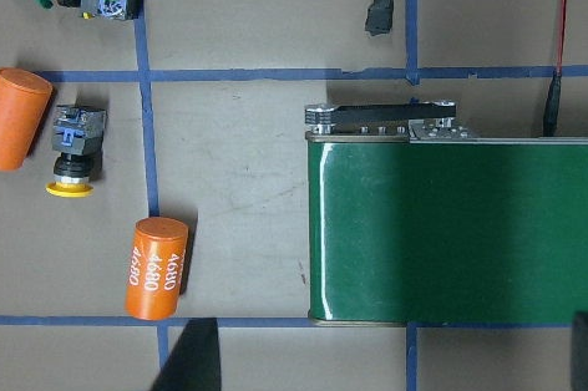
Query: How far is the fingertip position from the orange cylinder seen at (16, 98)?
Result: About 44.4 centimeters from the orange cylinder seen at (16, 98).
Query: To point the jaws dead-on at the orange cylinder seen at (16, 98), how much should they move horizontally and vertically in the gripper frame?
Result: Aligning the claw with the orange cylinder seen at (16, 98) in the gripper frame takes 29.3 centimeters to the left and 3.8 centimeters up.
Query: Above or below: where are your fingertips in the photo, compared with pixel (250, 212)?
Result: The fingertips appear below pixel (250, 212) in the photo.
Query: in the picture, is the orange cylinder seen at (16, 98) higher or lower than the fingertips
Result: The orange cylinder seen at (16, 98) is higher in the picture.
